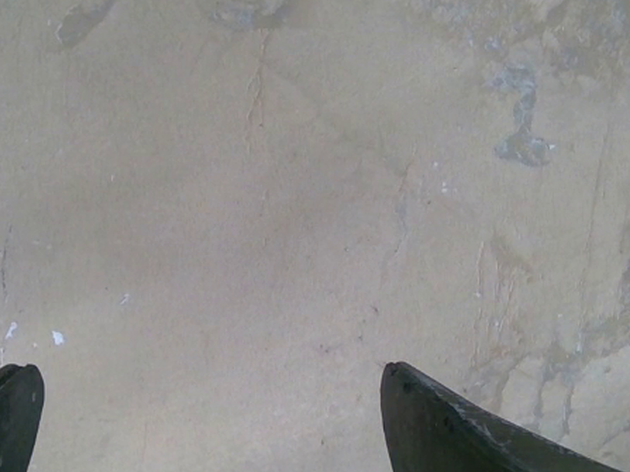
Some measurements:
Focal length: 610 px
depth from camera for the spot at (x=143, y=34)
Approx. 29.7 cm.
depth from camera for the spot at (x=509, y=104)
Approx. 35.8 cm.
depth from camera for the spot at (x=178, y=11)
Approx. 30.3 cm.
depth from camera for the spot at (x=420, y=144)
Approx. 34.0 cm.
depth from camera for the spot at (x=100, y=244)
Approx. 28.6 cm.
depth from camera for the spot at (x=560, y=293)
Approx. 36.3 cm.
